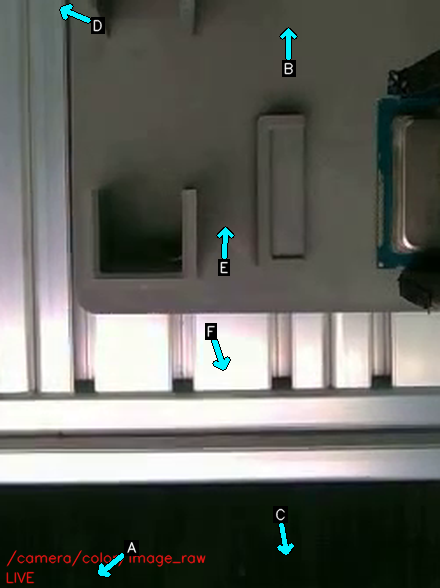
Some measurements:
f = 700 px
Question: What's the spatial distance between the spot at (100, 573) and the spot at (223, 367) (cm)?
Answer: Estimated: 103.2 centimeters.

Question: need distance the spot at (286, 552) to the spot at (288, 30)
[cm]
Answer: Looks like 108.3 centimeters.

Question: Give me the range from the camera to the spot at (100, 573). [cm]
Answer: Depth: 119.9 centimeters.

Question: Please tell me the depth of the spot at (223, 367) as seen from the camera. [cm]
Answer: Estimated at 28.6 centimeters.

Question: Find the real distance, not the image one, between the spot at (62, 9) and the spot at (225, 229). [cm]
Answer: About 11.0 centimeters.

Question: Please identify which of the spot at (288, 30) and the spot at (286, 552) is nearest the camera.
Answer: The spot at (288, 30), I think.

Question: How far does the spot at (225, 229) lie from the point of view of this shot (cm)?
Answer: The camera is 27.2 centimeters from the spot at (225, 229).

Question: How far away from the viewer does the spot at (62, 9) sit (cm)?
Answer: It's 26.4 centimeters away.

